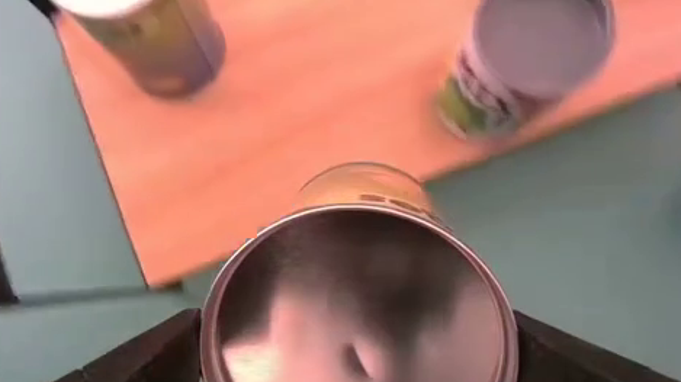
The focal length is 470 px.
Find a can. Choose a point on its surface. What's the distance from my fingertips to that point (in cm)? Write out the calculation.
Where the fingertips would meet: pixel (351, 331), depth ≈ 11.0 cm
Can: pixel (537, 47), depth ≈ 21.6 cm
Ahead = object depth - fingertip depth = 21.6 - 11.0 = 10.6 cm
Right of the fingertips ≈ 9.7 cm
Down from the fingertips ≈ -11.2 cm
Total distance = √(ahead² + right² + down²) = √(10.6² + 9.7² + (-11.2)²) = 18.2 cm
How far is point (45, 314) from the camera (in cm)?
34.5
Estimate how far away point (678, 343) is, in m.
0.323
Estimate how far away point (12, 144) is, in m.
0.355
